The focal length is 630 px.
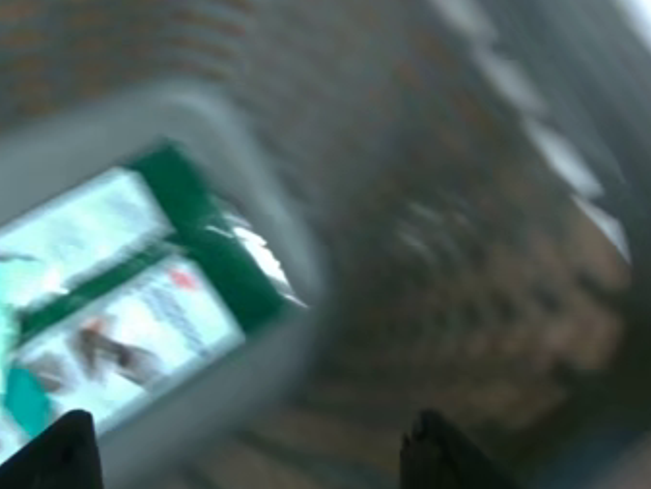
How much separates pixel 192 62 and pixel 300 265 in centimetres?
15.3

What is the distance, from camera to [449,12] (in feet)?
0.88

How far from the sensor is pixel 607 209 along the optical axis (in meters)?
0.25

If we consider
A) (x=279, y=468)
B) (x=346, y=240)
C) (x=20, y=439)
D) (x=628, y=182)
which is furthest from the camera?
(x=346, y=240)

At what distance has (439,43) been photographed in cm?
27.8

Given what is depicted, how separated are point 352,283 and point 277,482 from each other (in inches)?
5.01

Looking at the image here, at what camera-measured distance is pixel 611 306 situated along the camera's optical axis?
0.26m

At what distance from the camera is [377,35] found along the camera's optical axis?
12.00 inches

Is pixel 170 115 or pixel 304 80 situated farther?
pixel 170 115

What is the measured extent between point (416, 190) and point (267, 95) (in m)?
0.13

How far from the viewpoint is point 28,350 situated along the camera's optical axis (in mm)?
339

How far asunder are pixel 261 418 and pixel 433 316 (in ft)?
0.39

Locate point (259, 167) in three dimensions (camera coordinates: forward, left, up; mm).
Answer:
(424, 46, 53)

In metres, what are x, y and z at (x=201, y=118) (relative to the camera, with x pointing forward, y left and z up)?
(0.424, 0.086, 0.087)

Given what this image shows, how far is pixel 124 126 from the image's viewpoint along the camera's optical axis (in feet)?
1.33

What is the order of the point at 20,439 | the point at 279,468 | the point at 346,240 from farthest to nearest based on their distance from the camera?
the point at 346,240 → the point at 279,468 → the point at 20,439

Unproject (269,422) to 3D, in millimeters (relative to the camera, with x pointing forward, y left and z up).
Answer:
(375, 34, -105)

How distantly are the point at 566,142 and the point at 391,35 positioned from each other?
96 mm

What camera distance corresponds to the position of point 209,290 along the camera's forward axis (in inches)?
15.23

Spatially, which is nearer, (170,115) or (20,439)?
(20,439)

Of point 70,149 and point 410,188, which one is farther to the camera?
point 70,149

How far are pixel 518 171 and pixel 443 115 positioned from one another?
0.144 feet

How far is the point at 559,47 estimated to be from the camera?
0.782 ft
